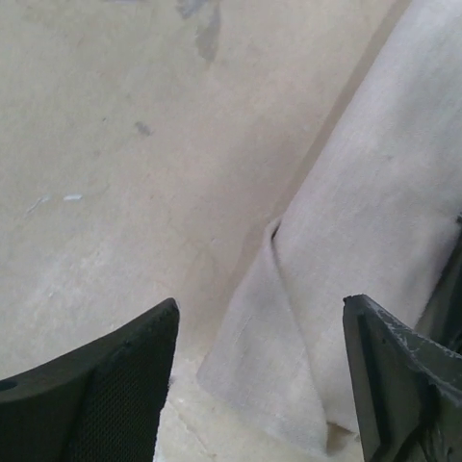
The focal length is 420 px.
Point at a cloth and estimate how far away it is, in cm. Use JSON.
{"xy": [360, 238], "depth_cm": 23.6}
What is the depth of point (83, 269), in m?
0.221
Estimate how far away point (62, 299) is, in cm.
21.9
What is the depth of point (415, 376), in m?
0.083
